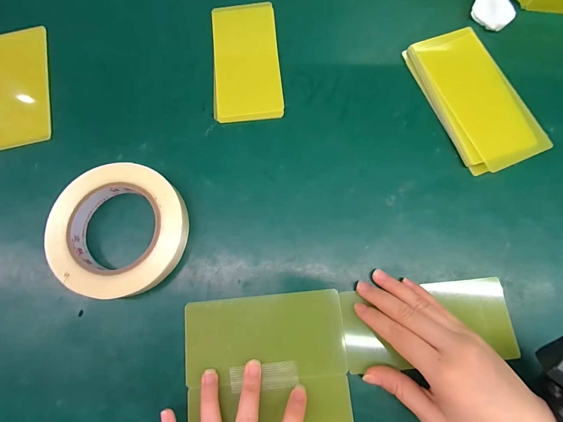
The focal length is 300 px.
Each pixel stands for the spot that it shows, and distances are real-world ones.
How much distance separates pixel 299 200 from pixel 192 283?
126 mm

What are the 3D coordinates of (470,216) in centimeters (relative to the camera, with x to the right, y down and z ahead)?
(17.7, 0.5, 28.1)

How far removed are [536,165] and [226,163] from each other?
0.991 feet

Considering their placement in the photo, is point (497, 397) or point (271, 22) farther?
point (271, 22)

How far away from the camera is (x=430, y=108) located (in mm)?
304

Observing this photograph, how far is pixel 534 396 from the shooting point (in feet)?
0.709

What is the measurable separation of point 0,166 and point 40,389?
0.219m

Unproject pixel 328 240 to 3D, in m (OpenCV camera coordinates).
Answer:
(0.044, 0.028, 0.279)

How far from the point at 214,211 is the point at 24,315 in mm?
195

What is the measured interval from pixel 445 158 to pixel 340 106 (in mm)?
116

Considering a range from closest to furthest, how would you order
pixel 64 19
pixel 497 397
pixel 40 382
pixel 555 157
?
pixel 497 397, pixel 40 382, pixel 555 157, pixel 64 19

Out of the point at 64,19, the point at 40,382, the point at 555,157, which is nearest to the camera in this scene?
the point at 40,382

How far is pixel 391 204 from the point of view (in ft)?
0.935

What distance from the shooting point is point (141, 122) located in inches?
12.12

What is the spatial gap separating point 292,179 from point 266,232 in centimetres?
5.8

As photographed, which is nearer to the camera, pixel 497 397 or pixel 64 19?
pixel 497 397

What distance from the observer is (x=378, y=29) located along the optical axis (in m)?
0.331

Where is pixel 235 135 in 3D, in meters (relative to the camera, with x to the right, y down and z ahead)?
(-0.048, -0.077, 0.303)

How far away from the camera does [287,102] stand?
0.308m

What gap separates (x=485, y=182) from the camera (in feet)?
0.943

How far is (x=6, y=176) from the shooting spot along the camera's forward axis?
0.301 metres

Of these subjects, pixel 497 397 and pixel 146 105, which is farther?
pixel 146 105

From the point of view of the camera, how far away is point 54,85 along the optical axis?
0.320 meters
